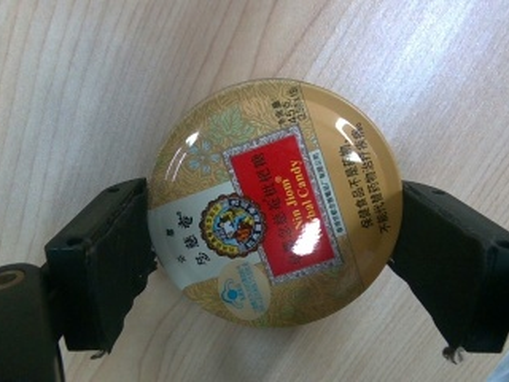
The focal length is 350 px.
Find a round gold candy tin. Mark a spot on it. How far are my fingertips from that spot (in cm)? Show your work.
Where the fingertips would meet: at (268, 214), depth ≈ 11.4 cm
Round gold candy tin: at (274, 214), depth ≈ 8.6 cm
Forward = object depth − fingertip depth = 8.6 − 11.4 = -2.8 cm
Right of the fingertips ≈ -0.1 cm
Down from the fingertips ≈ -0.2 cm
Distance = √(forward² + right² + down²) = √((-2.8)² + (-0.1)² + (-0.2)²) = 2.8 cm
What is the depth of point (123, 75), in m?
0.11
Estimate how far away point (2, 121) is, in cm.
11.6
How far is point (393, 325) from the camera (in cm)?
12.7
